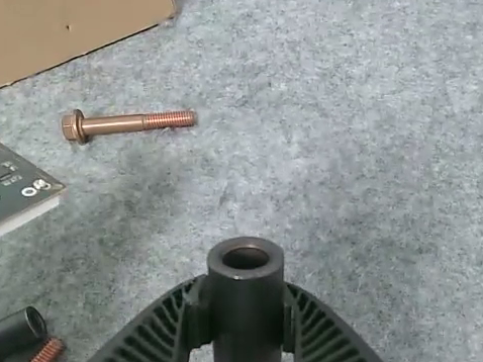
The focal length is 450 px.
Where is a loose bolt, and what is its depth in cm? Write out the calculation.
Position in the image: (126, 123)
Edges: (62, 126), (189, 126)
Apparent size = 189 − 62 = 127 px
Actual size ≈ 7.2 cm
Depth = focal length × actual size ÷ apparent size = 450 × 7.2 ÷ 127 = 25.5 cm
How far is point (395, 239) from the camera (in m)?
0.24
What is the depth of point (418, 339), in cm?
22.3
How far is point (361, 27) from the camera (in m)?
0.31
